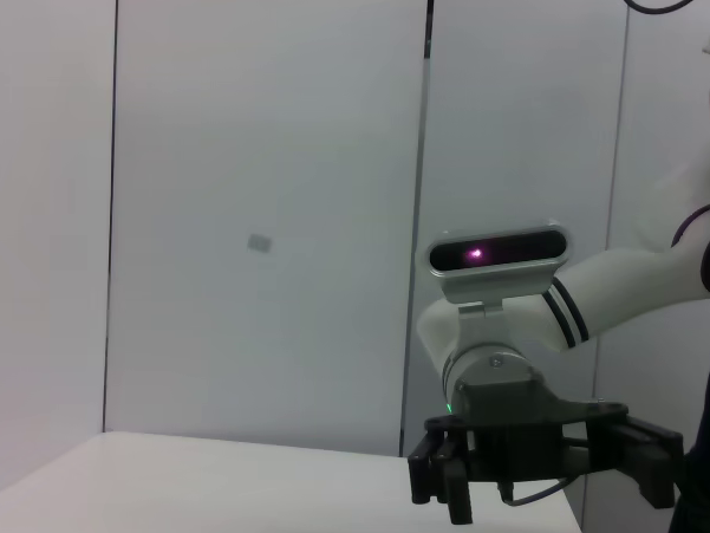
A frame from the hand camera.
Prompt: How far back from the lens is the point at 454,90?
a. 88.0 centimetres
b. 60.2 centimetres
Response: a. 88.0 centimetres

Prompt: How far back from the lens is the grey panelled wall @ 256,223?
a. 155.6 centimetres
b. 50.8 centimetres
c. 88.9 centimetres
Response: c. 88.9 centimetres

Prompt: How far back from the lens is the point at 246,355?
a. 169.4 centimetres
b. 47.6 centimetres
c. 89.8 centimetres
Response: c. 89.8 centimetres

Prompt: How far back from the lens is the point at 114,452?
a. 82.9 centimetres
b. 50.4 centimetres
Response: a. 82.9 centimetres

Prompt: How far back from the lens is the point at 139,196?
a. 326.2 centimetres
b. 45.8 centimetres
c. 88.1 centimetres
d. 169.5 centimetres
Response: c. 88.1 centimetres

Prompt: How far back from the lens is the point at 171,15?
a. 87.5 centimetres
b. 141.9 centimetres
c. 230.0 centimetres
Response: a. 87.5 centimetres

